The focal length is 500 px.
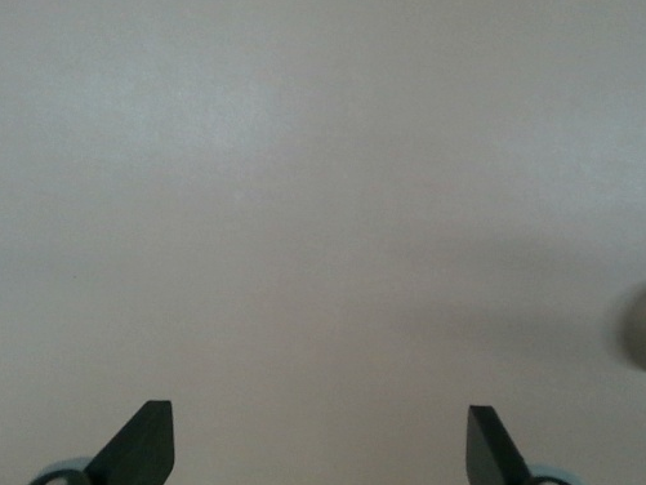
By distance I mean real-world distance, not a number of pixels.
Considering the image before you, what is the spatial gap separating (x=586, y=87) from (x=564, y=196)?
0.427ft

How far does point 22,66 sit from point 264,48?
28.5cm

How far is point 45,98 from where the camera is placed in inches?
23.80

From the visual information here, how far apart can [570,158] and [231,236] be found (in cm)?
41.7

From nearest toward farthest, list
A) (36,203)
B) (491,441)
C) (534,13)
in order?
(491,441) < (534,13) < (36,203)

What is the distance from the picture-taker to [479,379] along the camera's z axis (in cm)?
61.5

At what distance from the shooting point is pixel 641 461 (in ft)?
2.01

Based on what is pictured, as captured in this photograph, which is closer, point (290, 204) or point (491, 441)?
point (491, 441)

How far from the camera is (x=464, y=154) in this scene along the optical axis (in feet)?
1.92

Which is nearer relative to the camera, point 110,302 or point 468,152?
point 468,152

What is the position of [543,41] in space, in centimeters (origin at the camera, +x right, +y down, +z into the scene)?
(25.6, -23.3, 56.5)

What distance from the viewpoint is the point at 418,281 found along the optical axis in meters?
0.61

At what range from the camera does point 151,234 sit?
24.29 inches

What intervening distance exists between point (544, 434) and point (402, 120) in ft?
1.42

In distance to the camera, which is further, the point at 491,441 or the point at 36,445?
the point at 36,445

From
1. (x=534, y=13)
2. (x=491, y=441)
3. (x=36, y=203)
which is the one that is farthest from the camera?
(x=36, y=203)

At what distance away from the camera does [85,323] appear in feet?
2.08

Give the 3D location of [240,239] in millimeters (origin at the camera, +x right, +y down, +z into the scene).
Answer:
(-99, -4, 611)

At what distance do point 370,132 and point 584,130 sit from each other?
254 millimetres

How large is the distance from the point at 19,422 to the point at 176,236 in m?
0.32

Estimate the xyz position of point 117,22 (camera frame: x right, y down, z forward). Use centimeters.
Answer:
(-23.6, -25.4, 59.0)

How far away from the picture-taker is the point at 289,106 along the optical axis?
590 mm

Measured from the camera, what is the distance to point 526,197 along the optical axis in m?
0.59
